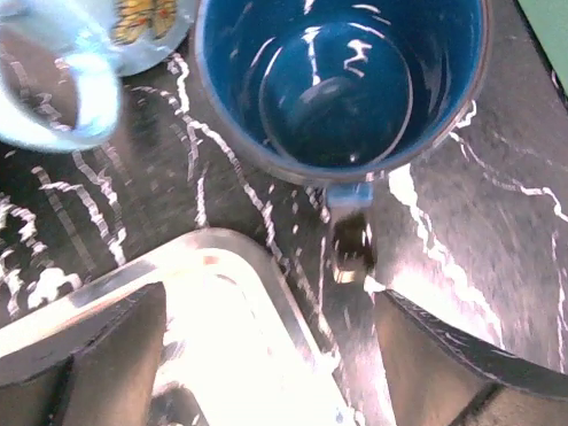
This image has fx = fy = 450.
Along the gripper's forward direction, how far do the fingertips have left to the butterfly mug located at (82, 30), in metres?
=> About 0.086m.
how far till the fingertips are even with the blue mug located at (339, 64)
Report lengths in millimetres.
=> About 110mm.
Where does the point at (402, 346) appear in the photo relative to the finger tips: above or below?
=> Below.
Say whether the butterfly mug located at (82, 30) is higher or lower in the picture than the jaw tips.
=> Higher.
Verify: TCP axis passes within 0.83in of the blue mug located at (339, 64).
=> No.
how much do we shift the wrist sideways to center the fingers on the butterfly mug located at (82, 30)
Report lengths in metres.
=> Left by 0.073m.
